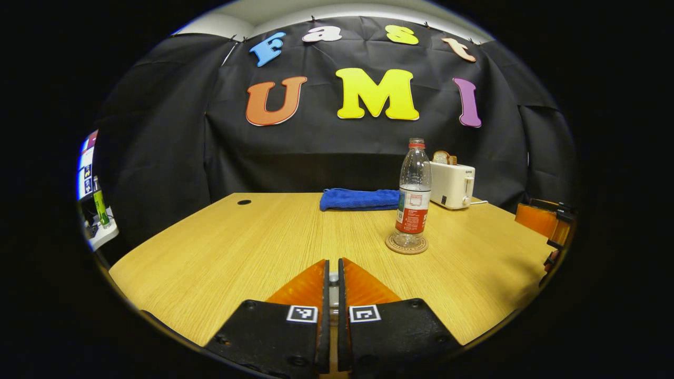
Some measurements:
Distance of the spot at [356, 104] from camera < 100 cm? Yep
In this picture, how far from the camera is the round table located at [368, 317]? Not found
At which pixel can you see a wooden table, and how far away, in cm? [263, 237], 33.4 cm
